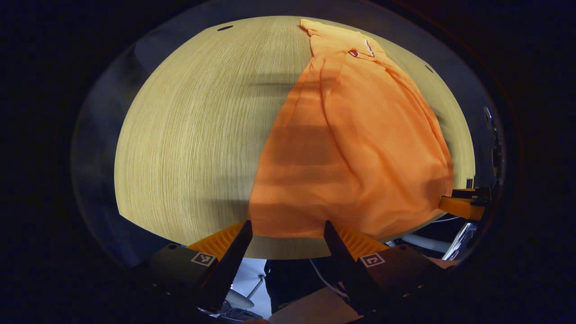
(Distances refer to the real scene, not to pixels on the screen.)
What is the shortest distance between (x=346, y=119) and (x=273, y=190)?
0.13 metres

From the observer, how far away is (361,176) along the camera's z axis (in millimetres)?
151

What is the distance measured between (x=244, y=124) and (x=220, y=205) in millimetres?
110

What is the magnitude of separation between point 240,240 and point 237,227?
2.3cm

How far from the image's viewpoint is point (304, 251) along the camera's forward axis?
0.15 m

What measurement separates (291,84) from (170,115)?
0.19 meters

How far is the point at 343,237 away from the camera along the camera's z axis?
0.349ft

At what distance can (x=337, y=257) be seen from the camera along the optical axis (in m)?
0.09

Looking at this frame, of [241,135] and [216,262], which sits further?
[241,135]

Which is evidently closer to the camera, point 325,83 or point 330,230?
point 330,230

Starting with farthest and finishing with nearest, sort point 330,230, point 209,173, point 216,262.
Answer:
point 209,173
point 330,230
point 216,262

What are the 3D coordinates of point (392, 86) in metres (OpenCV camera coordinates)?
(0.189, -0.162, 0.169)

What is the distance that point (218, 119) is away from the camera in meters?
0.16

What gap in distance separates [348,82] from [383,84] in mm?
79

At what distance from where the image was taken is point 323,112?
0.16 metres

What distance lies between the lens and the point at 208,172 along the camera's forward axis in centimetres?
14.8

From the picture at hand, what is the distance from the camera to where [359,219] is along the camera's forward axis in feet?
0.48

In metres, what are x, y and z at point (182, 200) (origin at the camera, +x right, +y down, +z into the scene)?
(-0.131, 0.050, 0.140)

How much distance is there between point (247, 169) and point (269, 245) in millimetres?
106

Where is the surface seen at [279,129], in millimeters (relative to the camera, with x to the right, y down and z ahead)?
(-9, -46, 159)

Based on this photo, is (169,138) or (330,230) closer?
(330,230)

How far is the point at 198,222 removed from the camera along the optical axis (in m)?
0.14

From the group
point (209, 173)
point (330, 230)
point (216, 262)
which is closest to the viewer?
point (216, 262)
